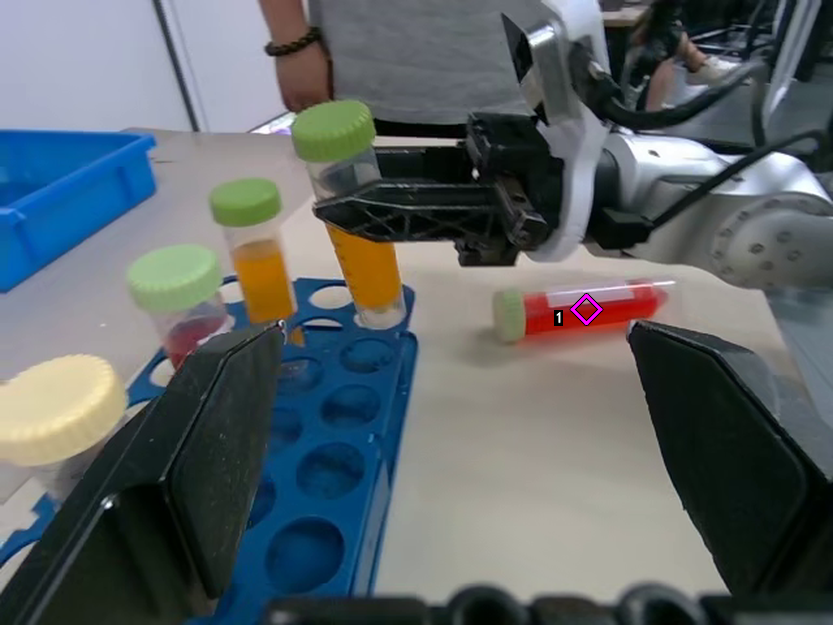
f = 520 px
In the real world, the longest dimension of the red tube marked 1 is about 10.9 cm.
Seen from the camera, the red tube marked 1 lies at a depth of 31.6 cm.
